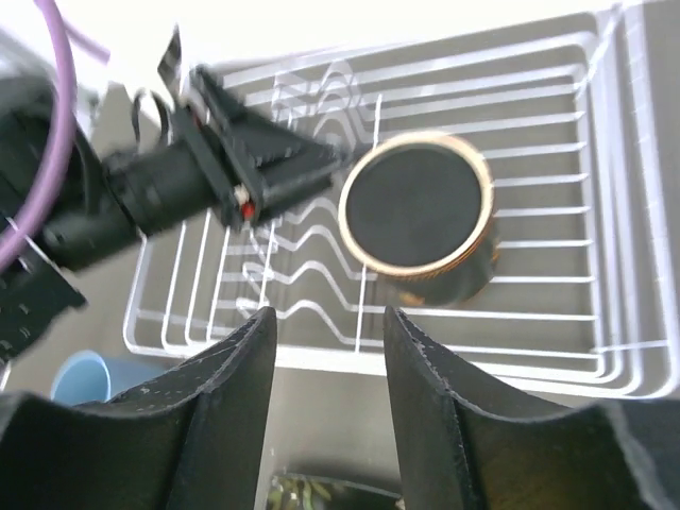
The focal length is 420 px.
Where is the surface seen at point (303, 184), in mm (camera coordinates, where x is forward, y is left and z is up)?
(284, 25, 51)

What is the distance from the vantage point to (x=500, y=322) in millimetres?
358

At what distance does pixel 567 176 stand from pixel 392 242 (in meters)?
0.20

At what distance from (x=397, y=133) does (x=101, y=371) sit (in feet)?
1.28

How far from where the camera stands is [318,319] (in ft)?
1.39

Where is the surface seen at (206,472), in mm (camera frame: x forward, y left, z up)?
(68, 22, -35)

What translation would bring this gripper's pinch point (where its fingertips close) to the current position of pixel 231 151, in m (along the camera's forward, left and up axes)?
(0.114, 0.065, 0.088)

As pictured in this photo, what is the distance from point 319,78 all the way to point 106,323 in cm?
41.6

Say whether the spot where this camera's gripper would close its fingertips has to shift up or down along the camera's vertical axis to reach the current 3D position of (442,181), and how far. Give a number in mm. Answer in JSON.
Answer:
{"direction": "up", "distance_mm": 71}

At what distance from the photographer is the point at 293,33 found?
518 mm

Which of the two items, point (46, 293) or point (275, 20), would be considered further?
point (275, 20)

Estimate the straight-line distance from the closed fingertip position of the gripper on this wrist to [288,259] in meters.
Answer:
0.31

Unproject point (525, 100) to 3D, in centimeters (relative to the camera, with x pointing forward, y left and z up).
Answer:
(40.4, -18.2, 15.5)

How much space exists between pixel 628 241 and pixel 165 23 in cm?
39.7

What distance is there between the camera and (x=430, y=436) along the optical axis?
3.02 inches

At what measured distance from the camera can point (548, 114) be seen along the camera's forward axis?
0.39 metres

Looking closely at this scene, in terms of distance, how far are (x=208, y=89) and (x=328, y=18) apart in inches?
11.41

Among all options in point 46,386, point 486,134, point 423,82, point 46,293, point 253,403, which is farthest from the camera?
point 46,386

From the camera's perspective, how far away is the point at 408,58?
0.47m

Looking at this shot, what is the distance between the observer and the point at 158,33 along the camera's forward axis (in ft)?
0.96

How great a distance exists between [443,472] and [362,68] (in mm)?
498

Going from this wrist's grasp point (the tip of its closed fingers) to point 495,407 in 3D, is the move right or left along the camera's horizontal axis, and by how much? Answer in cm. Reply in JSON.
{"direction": "right", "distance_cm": 2.8}

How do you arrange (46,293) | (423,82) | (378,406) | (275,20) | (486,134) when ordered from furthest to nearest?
(275,20) > (423,82) > (486,134) > (378,406) > (46,293)

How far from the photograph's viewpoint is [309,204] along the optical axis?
1.534 feet

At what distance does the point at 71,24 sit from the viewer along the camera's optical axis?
0.57m

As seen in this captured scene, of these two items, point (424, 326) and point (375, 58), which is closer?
point (424, 326)

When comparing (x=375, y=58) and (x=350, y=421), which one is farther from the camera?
(x=375, y=58)
